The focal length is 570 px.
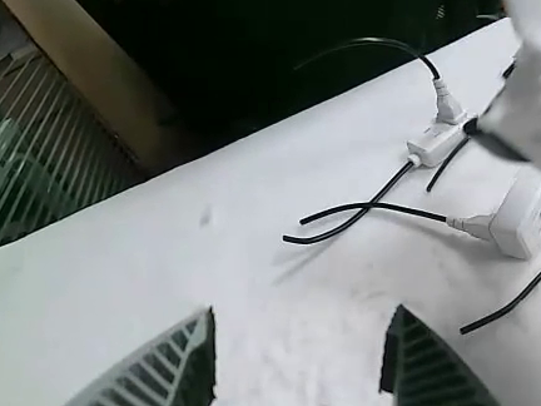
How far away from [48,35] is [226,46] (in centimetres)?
35.0

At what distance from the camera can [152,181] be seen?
54.7cm

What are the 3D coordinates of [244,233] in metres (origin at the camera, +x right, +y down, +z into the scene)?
(-0.020, 0.024, 0.444)

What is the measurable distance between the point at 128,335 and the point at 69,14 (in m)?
0.640

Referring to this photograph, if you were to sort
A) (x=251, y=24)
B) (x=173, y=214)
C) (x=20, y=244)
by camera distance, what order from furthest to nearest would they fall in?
(x=251, y=24), (x=20, y=244), (x=173, y=214)

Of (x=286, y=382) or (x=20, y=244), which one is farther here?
(x=20, y=244)

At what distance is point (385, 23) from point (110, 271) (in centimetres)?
43.9

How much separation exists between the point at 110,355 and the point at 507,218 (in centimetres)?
28.4

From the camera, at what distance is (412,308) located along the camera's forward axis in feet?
1.129

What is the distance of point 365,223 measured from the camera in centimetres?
40.4

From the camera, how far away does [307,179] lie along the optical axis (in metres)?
0.459

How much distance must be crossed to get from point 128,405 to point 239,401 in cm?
26.1

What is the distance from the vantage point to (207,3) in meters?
0.654

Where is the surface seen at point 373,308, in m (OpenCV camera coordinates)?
(0.063, 0.065, 0.354)

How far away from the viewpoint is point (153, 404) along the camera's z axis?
0.323 feet

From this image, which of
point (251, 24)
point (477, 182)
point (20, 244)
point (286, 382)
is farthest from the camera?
point (251, 24)

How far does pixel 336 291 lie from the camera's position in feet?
1.223

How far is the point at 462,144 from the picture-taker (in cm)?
41.9

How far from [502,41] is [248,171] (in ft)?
0.766

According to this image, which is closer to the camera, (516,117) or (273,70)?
(516,117)

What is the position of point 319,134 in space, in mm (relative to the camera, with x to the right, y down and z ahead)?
(42, -58, 492)

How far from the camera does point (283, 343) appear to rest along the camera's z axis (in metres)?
0.361

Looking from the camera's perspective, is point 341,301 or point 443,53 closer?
point 341,301
